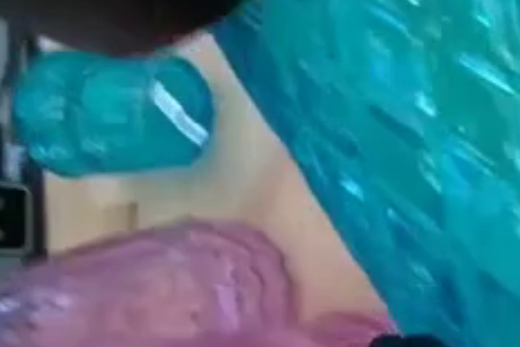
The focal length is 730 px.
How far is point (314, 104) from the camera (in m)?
0.12
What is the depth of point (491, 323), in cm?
11.0
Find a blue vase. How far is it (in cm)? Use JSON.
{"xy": [113, 115], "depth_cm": 34.4}
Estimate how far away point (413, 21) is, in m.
0.11
